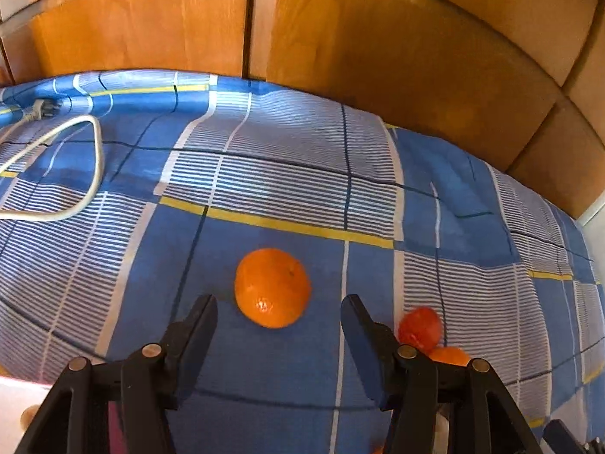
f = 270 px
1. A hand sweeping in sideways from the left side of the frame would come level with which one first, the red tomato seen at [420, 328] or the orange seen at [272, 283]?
The orange.
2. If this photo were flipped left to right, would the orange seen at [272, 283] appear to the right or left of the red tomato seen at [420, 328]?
Right.
